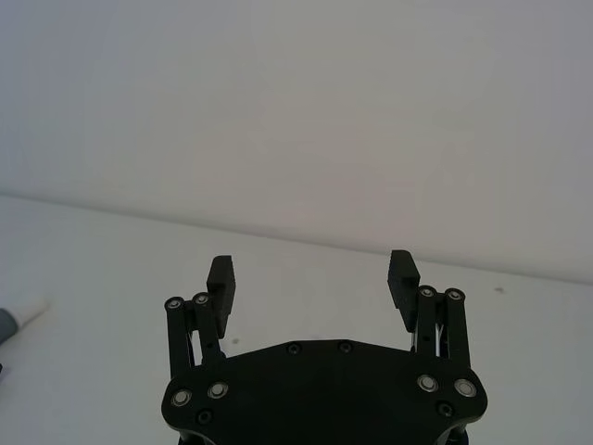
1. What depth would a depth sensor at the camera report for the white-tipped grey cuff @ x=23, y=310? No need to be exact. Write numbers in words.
three hundred forty-nine millimetres
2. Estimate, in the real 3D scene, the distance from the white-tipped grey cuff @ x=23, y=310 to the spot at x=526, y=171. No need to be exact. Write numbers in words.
five hundred fifty-seven millimetres
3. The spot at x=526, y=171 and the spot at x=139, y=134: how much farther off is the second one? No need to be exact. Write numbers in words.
eighty-eight millimetres
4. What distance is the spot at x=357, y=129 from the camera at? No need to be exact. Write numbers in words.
four hundred thirty-eight millimetres
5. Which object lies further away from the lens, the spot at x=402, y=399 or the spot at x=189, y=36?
the spot at x=189, y=36
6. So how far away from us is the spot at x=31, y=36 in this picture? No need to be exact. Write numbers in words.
four hundred seventy-one millimetres
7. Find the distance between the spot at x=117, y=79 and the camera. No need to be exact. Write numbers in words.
four hundred seventy-six millimetres
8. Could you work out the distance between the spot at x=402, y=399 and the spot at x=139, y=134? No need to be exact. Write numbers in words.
five hundred eleven millimetres
